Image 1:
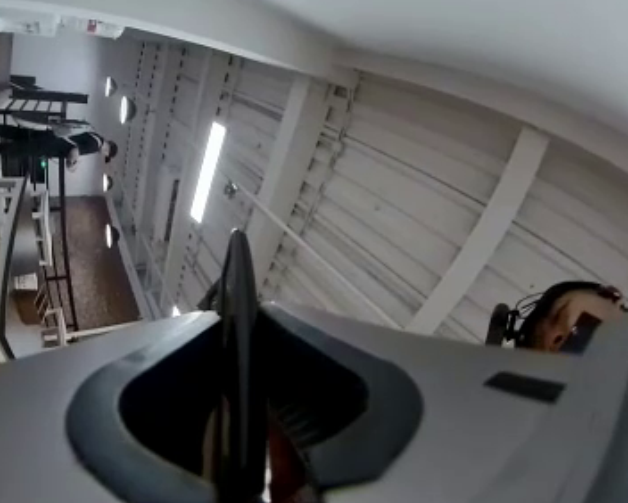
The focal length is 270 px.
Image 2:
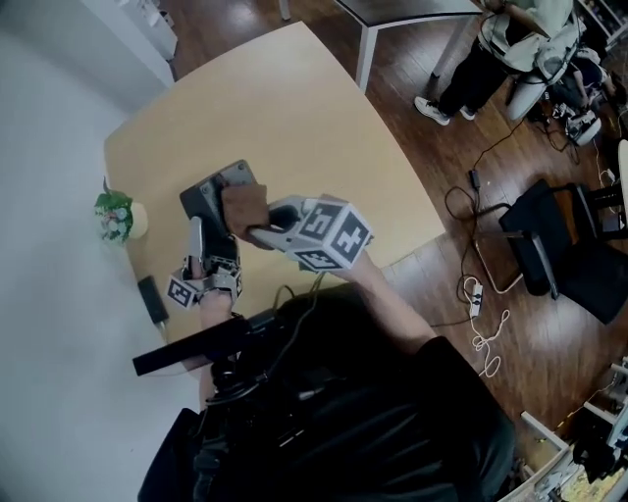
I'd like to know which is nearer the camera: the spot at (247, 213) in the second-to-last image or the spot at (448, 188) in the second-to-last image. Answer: The spot at (448, 188) in the second-to-last image
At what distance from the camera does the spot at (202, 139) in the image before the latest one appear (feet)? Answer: 10.4 feet
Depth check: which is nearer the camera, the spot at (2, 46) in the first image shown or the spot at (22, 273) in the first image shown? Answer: The spot at (22, 273) in the first image shown
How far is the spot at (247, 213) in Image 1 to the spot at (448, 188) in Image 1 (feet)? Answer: 6.9 feet
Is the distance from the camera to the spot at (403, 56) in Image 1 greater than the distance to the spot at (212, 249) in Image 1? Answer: Nope
